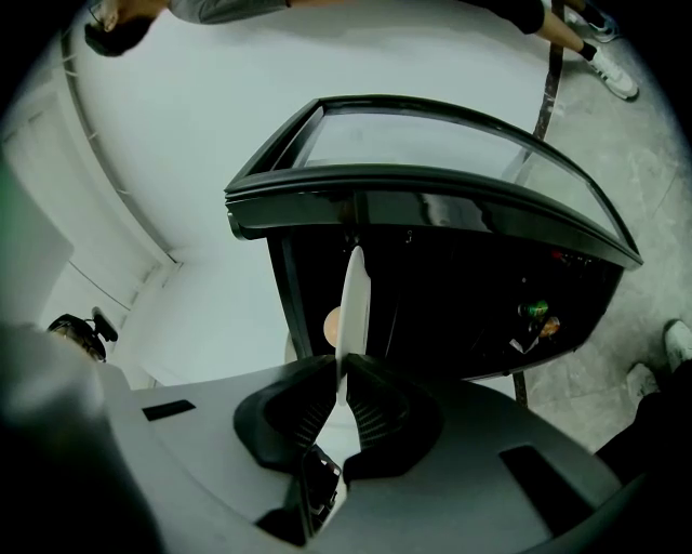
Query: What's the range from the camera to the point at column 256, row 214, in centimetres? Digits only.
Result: 12.8
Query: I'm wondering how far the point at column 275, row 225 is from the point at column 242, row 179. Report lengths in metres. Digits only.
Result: 0.050
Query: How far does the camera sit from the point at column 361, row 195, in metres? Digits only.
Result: 0.110
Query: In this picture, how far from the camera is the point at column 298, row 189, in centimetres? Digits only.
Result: 10.9
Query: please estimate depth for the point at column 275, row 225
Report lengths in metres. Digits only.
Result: 0.140
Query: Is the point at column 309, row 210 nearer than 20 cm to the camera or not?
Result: Yes
